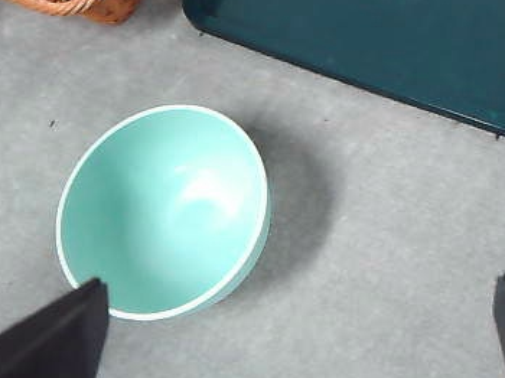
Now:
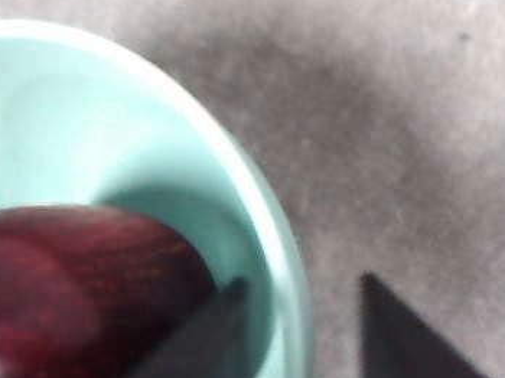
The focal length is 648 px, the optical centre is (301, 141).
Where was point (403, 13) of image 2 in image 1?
[303, 113]
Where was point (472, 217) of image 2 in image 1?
[329, 180]
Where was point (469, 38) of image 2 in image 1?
[327, 120]
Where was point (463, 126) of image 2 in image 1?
[326, 150]
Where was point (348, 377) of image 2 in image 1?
[285, 243]
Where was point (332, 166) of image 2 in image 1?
[278, 169]
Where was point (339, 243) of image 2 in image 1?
[281, 196]
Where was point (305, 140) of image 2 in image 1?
[267, 160]
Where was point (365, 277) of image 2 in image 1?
on the gripper
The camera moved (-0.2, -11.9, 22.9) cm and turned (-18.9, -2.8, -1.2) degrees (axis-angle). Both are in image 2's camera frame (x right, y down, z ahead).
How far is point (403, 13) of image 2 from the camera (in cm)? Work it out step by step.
In image 1: (303, 113)
Lens distortion: small
Corrected for the turn = (303, 113) rotated by (18.9, 2.8, 1.2) degrees = (339, -112)
Disparity in y = -112 - 13 = -125 px
Pixels from centre = -112 - 141 = -253 px
Depth = (focal length × move down - pixels from centre × move ahead) / disparity = (648 × (-11.9) - (-253) × 22.9) / (-125) = (-7711.2 - (-5793.7)) / (-125) = -1917.5 / (-125) = 15.3 cm
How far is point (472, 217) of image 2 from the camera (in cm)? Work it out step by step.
In image 1: (329, 180)
Lens distortion: small
Corrected for the turn = (329, 180) rotated by (18.9, 2.8, 1.2) degrees = (364, -37)
Disparity in y = -37 - 217 = -254 px
Pixels from centre = -37 - 141 = -178 px
Depth = (focal length × move down - pixels from centre × move ahead) / disparity = (648 × (-11.9) - (-178) × 22.9) / (-254) = (-7711.2 - (-4076.2)) / (-254) = -3635 / (-254) = 14.3 cm
